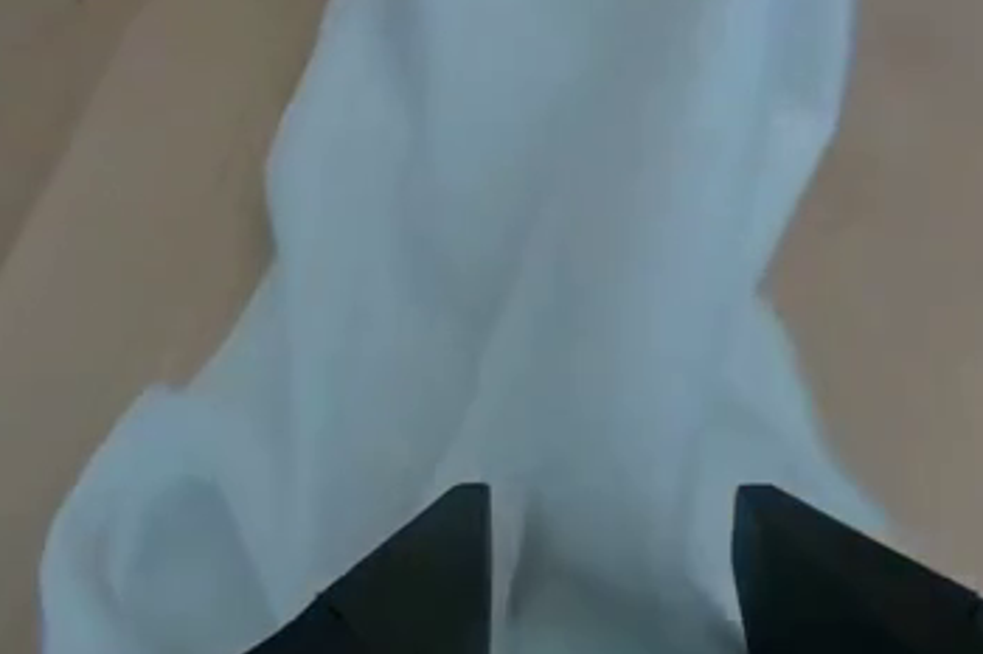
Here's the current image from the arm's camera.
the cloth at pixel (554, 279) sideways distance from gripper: Left by 0.007 meters
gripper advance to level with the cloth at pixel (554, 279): 0.045 meters
